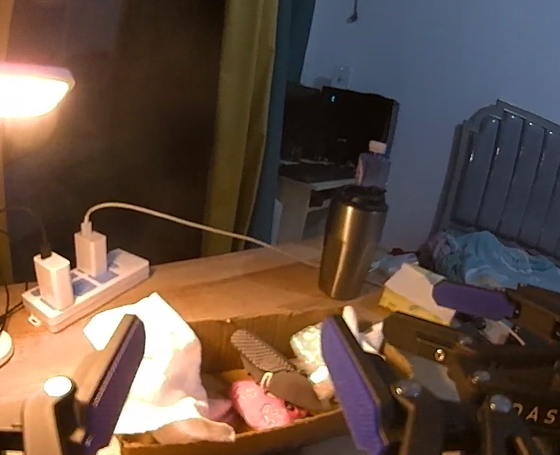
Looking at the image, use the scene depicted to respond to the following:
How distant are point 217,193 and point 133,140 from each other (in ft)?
0.997

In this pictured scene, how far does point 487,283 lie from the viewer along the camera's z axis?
1200 millimetres

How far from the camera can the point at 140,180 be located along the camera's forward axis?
33.93 inches

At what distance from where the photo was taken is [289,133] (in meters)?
1.642

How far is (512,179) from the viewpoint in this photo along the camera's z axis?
5.757ft

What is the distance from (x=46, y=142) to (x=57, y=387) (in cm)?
73.6

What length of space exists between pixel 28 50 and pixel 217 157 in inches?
24.39

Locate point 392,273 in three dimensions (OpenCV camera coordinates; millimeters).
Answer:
(214, 84, 605)

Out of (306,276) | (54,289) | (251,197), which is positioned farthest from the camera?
(251,197)

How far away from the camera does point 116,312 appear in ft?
0.878

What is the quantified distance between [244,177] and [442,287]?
3.054 feet

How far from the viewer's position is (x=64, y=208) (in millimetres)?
664

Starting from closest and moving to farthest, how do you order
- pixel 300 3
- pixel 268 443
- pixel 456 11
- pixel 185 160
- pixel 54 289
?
pixel 268 443 → pixel 54 289 → pixel 185 160 → pixel 300 3 → pixel 456 11

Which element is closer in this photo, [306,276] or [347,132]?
[306,276]

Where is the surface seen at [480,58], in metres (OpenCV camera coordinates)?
(1.326, -1.066, 1.666)

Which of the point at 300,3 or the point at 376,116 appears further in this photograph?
the point at 376,116

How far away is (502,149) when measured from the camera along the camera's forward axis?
1.741 metres

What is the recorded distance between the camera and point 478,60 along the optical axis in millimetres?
1678

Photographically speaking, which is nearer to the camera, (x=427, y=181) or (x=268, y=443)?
(x=268, y=443)

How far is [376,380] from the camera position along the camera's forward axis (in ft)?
0.275

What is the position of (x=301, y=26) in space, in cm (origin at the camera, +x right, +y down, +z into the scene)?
(14.2, -100.8, 147.0)

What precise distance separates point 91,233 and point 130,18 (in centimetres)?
71.1

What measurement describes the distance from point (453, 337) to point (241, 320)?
0.225 metres
